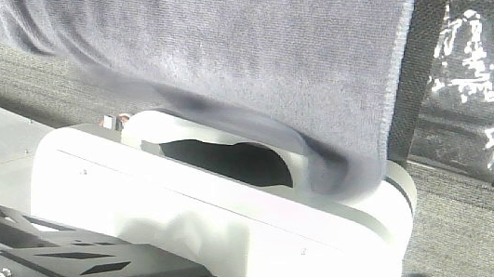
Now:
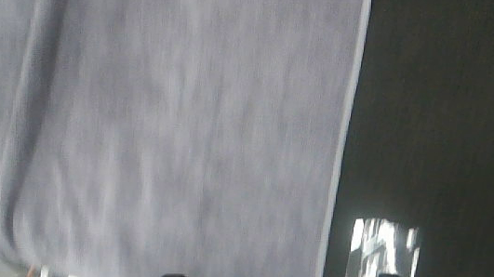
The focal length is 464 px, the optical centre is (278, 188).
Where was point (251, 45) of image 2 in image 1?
out of view
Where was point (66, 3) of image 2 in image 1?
out of view
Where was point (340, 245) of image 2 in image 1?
out of view
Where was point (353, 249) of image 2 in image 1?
out of view
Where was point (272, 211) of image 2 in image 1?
out of view
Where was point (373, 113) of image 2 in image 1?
out of view
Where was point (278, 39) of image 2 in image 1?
out of view
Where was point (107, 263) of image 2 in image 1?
[133, 26]
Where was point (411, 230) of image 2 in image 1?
out of view
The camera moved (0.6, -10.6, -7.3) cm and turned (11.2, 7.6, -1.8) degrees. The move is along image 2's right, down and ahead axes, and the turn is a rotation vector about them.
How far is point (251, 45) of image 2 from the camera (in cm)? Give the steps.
Same point in image 1: out of view, so can't triangulate
Estimated depth ≈ 32.7 cm
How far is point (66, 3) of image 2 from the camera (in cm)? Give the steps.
Same point in image 1: out of view, so can't triangulate
Estimated depth ≈ 35.6 cm
